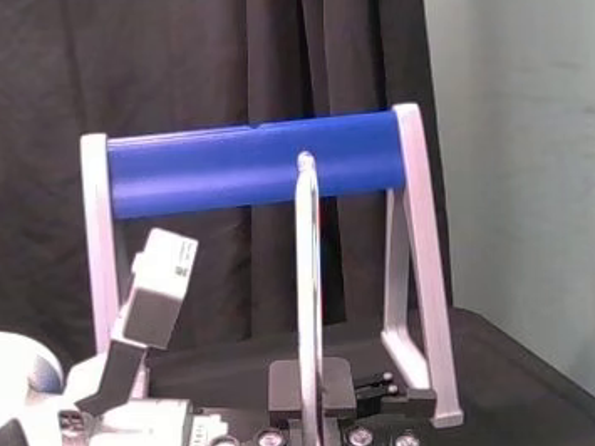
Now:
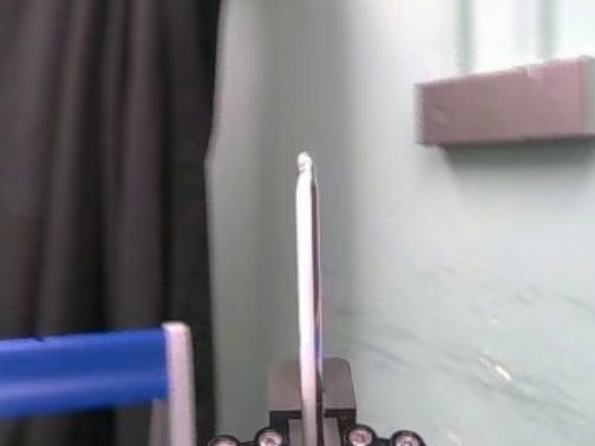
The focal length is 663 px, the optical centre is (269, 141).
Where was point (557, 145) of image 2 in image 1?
out of view
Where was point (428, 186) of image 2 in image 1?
out of view
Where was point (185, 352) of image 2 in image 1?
[421, 138]
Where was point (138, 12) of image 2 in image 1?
out of view
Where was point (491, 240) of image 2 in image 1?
out of view
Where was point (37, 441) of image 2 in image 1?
[262, 260]
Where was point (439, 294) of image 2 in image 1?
out of view
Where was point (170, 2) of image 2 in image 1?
out of view
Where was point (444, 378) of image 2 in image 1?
out of view
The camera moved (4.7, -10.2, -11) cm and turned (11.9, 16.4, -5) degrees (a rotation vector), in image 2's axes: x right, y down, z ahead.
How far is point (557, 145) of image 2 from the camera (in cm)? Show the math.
In image 1: out of view, so can't triangulate
Estimated depth ≈ 77.0 cm
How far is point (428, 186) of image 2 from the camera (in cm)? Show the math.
In image 1: out of view, so can't triangulate
Estimated depth ≈ 95.4 cm
